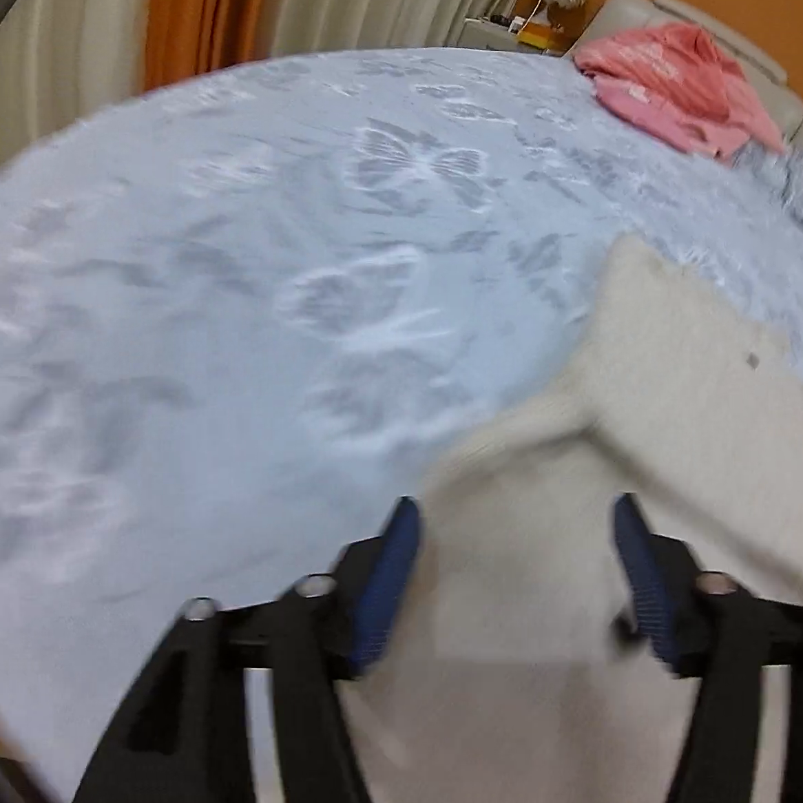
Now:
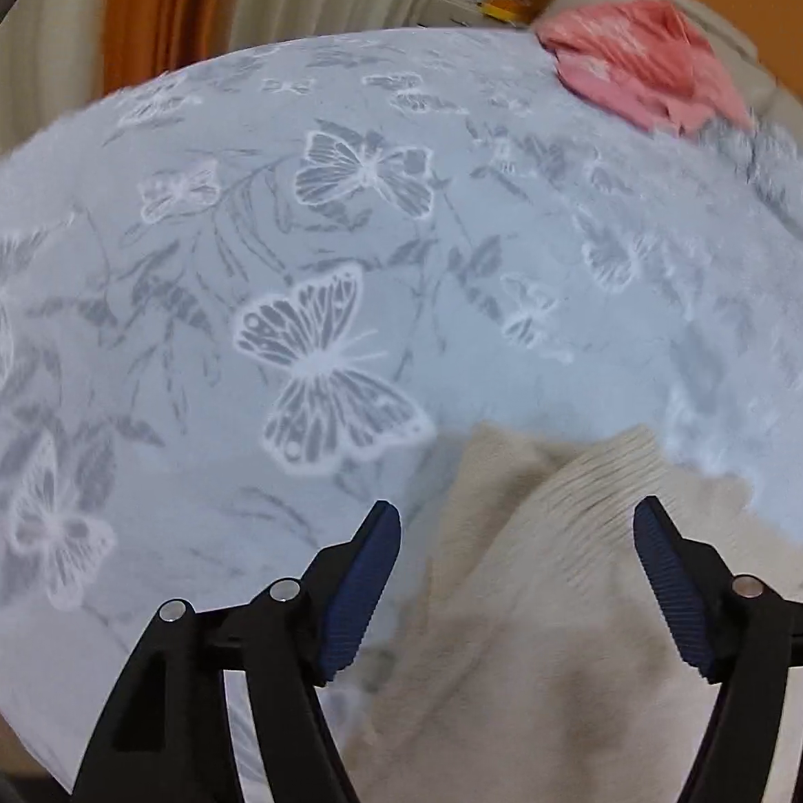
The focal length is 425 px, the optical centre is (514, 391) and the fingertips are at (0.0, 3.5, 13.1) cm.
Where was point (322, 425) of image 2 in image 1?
[376, 399]
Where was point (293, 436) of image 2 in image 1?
[342, 408]
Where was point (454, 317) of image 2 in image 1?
[517, 304]
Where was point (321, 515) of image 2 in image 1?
[370, 493]
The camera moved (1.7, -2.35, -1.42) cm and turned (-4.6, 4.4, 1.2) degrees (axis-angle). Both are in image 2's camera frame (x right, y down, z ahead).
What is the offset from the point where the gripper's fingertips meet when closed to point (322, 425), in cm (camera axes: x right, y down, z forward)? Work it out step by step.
Same point in image 1: (376, 399)
Lens distortion: small
Without the rotation = (376, 399) rotated by (4.6, -4.4, -1.2) degrees = (339, 368)
Shift in y = 368 - 425 = -57 px
Pixels from centre = 368 - 391 = -23 px
Depth = (focal length * move down - pixels from centre * move ahead) / shift = (425 * (-2.35) - (-23) * (-1.42)) / (-57) = (-998.75 - 32.66) / (-57) = -1031.41 / (-57) = 18.1 cm
Right of the camera ≈ -8.8 cm
Down from the camera ≈ 1.5 cm
Offset = (right, down, depth) - fingertips = (-8.8, 1.5, 18.1) - (0.0, 3.5, 13.1) = (-8.8, -2.0, 5.0) cm
Would the fingertips close on that exact spot? no
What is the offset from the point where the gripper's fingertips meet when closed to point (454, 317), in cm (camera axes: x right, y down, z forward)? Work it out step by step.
Same point in image 1: (517, 304)
Lens distortion: small
Without the rotation = (517, 304) rotated by (4.6, -4.4, -1.2) degrees = (482, 268)
Shift in y = 268 - 317 = -49 px
Pixels from centre = 268 - 391 = -123 px
Depth = (focal length * move down - pixels from centre * move ahead) / shift = (425 * (-2.35) - (-123) * (-1.42)) / (-49) = (-998.75 - 174.66) / (-49) = -1173.41 / (-49) = 23.9 cm
Right of the camera ≈ -3.5 cm
Down from the camera ≈ -4.3 cm
Offset = (right, down, depth) - fingertips = (-3.5, -4.3, 23.9) - (0.0, 3.5, 13.1) = (-3.5, -7.8, 10.8) cm
Would the fingertips close on that exact spot? no
